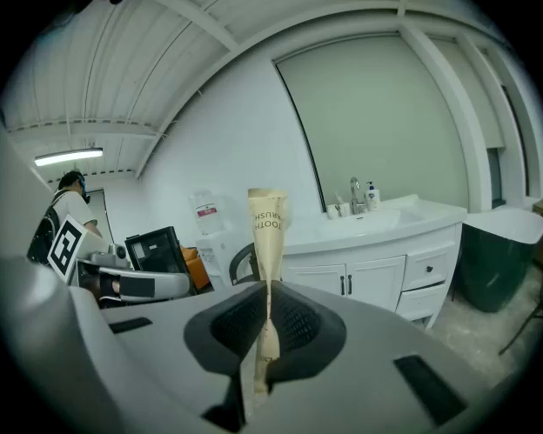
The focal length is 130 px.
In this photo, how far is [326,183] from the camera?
1.059m

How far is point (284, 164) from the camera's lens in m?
1.037

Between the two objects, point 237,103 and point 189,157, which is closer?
point 237,103

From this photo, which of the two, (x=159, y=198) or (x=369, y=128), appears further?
(x=159, y=198)

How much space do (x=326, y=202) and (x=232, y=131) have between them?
115.2 centimetres

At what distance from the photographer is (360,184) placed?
3.099 ft

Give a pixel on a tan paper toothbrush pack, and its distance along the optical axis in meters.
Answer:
(267, 239), 0.121 meters

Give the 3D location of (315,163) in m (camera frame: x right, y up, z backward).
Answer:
(0.381, 0.469, -1.058)

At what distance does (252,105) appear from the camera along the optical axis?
3.330 ft

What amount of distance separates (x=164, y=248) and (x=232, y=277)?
2.099 feet

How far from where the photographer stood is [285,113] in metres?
0.920

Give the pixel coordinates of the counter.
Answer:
[405,219]

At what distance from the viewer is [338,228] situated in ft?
2.636

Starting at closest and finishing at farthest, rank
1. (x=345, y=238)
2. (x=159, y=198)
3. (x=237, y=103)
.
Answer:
(x=345, y=238) < (x=237, y=103) < (x=159, y=198)

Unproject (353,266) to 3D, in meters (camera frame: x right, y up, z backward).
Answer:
(0.386, -0.235, -0.537)

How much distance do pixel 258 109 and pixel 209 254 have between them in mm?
1487

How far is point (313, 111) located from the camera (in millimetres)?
941

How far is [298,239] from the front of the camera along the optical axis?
0.698 meters

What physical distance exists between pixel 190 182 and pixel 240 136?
1.003 metres
